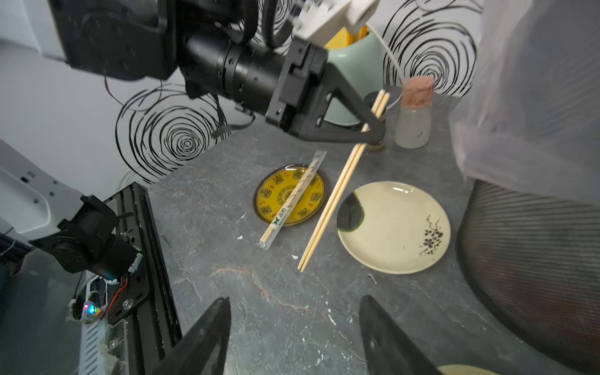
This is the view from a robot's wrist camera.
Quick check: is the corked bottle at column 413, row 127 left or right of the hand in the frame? Right.
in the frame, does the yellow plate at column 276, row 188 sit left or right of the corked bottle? Left.
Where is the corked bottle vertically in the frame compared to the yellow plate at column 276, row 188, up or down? Up.
